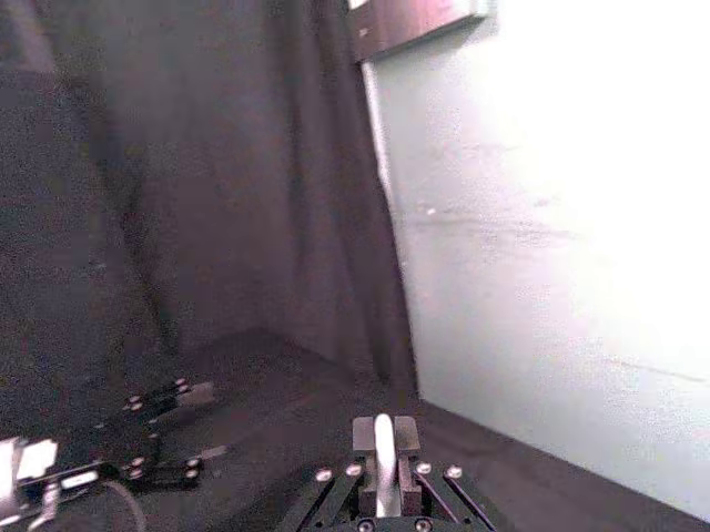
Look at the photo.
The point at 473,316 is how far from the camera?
85 centimeters
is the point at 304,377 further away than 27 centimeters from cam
Yes
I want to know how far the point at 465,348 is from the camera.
89 centimeters
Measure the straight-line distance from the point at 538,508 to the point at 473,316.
49 centimeters
